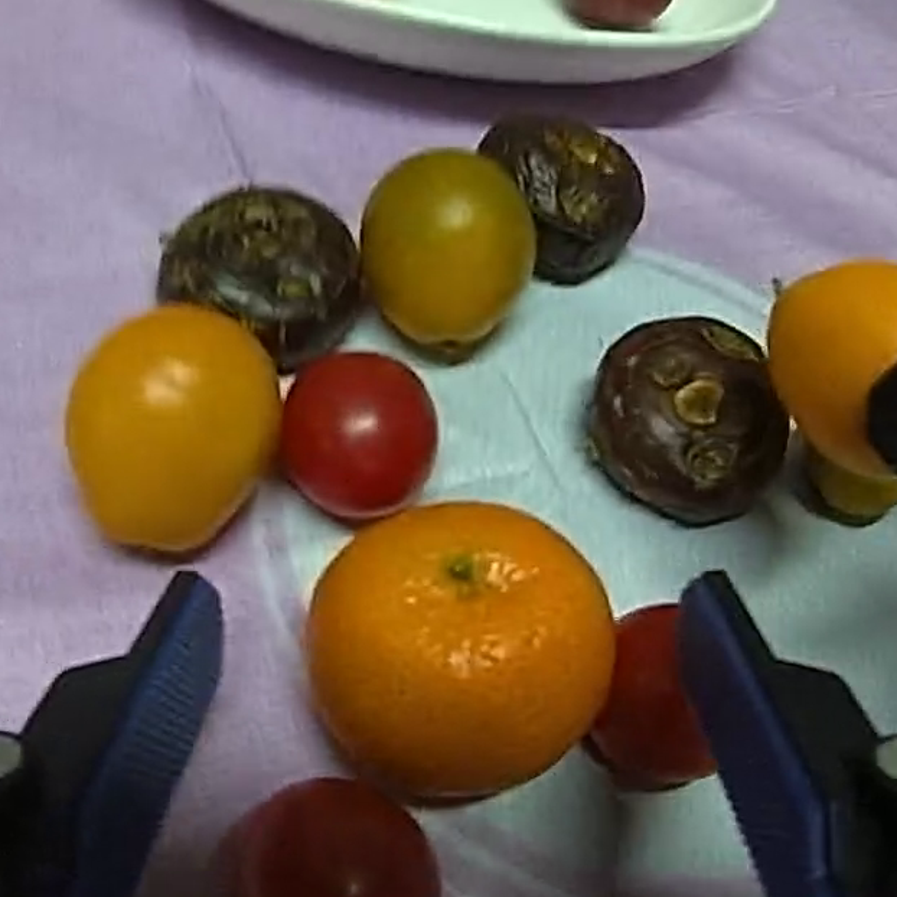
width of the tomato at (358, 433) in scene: 2.6 cm.
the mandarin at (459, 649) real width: 4.3 cm.
